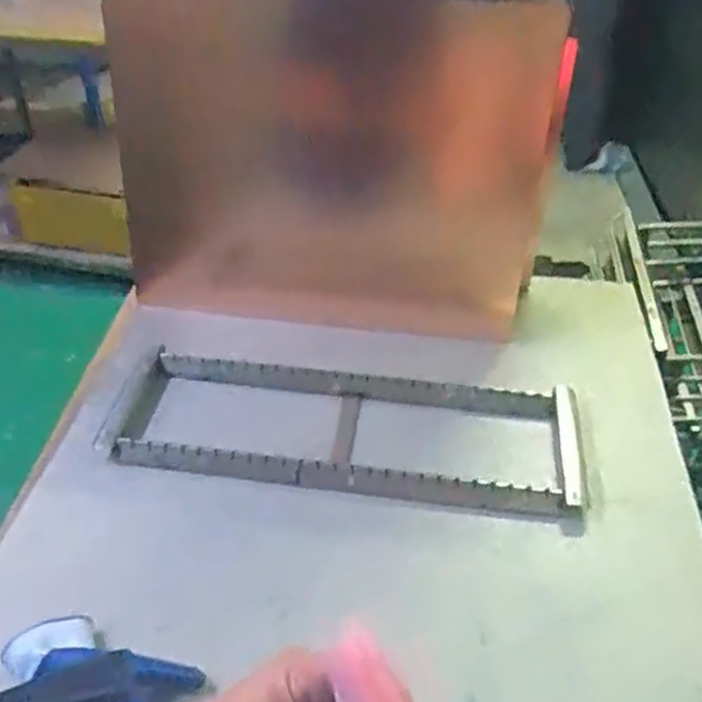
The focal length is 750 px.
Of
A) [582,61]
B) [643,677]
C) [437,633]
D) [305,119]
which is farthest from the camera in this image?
[582,61]

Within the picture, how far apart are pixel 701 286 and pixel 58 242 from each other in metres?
1.78

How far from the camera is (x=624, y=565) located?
2.337 ft

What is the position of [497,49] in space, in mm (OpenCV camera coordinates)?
(211, -434, 1074)

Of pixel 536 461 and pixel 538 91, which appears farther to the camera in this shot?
pixel 538 91

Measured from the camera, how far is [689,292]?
1533mm

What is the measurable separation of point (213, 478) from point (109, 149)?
1944 millimetres

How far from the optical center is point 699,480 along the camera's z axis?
4.562 ft

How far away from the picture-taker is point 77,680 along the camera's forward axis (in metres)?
0.41

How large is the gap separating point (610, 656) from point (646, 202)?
218.0 cm

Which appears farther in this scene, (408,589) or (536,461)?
(536,461)

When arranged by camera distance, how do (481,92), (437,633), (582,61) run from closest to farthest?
(437,633)
(481,92)
(582,61)

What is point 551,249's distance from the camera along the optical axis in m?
2.25

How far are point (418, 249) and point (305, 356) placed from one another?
56.8 cm

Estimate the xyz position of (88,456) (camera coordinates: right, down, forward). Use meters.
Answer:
(-0.285, 0.114, 0.811)

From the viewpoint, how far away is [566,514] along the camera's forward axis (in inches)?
29.96

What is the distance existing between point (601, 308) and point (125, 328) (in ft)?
2.13

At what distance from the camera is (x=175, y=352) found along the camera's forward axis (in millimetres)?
952

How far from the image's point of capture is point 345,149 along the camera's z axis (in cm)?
131.9

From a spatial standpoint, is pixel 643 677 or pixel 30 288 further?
pixel 30 288

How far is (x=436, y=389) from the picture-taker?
892mm

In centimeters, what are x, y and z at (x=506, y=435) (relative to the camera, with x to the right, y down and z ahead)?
(18.0, 9.7, 86.2)

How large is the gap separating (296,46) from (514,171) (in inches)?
17.06
